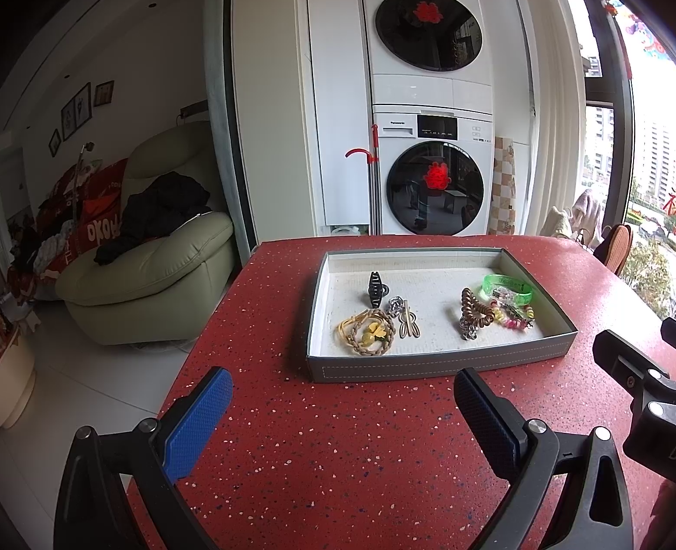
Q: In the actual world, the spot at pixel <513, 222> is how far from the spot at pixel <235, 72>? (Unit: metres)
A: 1.540 m.
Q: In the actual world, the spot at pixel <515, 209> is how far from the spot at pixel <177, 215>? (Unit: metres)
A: 1.697 m.
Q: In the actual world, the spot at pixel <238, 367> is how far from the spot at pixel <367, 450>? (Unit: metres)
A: 0.162 m.
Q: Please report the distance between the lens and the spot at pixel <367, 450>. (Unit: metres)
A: 0.174 m.
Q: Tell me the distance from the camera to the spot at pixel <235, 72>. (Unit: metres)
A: 0.753 m.
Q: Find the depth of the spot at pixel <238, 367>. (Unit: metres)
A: 0.263 m.
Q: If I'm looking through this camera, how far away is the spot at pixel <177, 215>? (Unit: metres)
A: 0.993 m.
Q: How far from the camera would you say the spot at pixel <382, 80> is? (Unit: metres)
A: 0.969 m.
